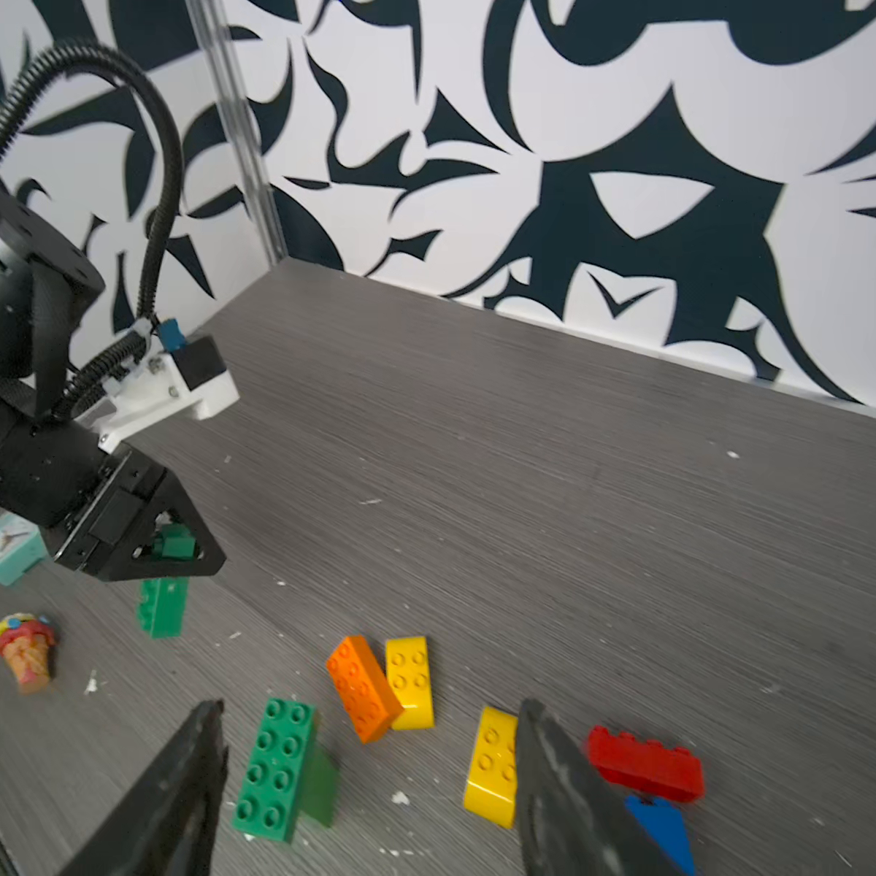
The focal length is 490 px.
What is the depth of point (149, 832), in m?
0.071
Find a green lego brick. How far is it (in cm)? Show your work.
Location: (267, 801)
Edges: (250, 762), (303, 775)
Size in the image = sqrt((303 - 250)**2 + (775 - 762)**2) = 55 px
True size ~ 3.1 cm
Distance = focal length * true size / size in the image = 490 * 3.1 / 55 = 27.6 cm
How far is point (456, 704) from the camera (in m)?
0.376
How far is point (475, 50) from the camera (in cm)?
53.8
